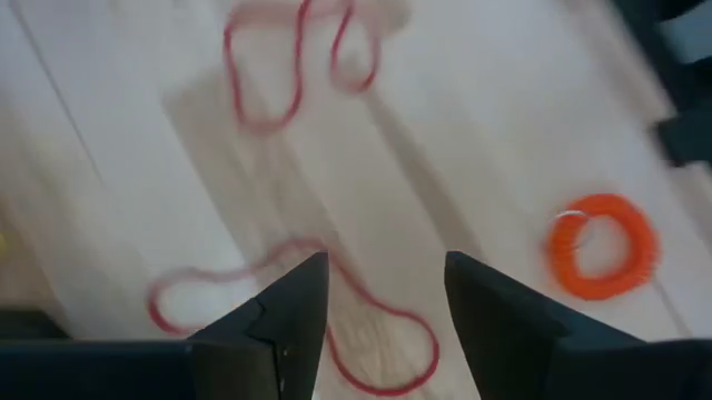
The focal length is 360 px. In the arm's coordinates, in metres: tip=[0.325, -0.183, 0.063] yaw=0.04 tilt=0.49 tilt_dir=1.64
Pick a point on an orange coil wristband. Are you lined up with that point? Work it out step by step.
Orange coil wristband: at (604, 205)
Spot straight below the gripper: (381, 261)
Error right in the picture ≈ 0.115 m
Error up in the picture ≈ 0.028 m
Picture right, in the arm's axes = (cos(yaw), sin(yaw)) = (cos(0.04), sin(0.04)) = (0.999, 0.040)
Picture up, in the arm's axes = (-sin(yaw), cos(yaw)) = (-0.040, 0.999)
Move = error right × picture right + error up × picture up = 0.115 × (0.999, 0.040) + 0.028 × (-0.040, 0.999) = (0.114, 0.033) m
Goal = tip + move = (0.325, -0.183) + (0.114, 0.033) = (0.439, -0.150) m
Distance to move = √(0.114² + 0.033²) = 0.119 m
Lined up (within 0.02 m)? 0.119 ≥ 0.02, so no
